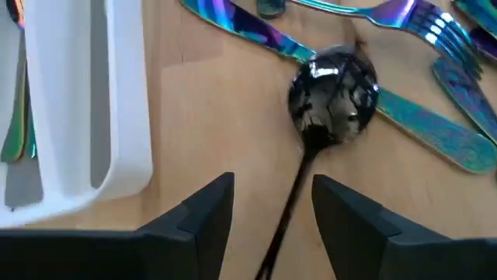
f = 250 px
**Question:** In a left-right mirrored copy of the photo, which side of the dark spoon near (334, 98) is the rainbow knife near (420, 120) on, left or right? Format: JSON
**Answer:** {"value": "left"}

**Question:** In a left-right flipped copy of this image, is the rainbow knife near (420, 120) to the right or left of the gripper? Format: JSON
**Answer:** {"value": "left"}

